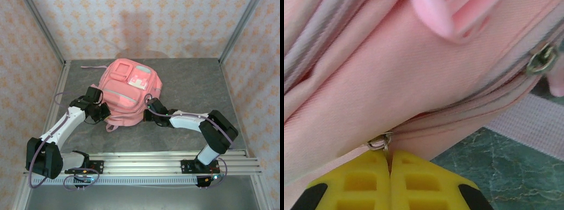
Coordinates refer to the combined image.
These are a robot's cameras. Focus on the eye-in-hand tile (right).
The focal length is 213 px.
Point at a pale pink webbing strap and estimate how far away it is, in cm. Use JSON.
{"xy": [538, 121], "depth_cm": 10.9}
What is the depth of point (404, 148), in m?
0.095
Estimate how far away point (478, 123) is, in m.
0.100
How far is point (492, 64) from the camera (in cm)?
7.9
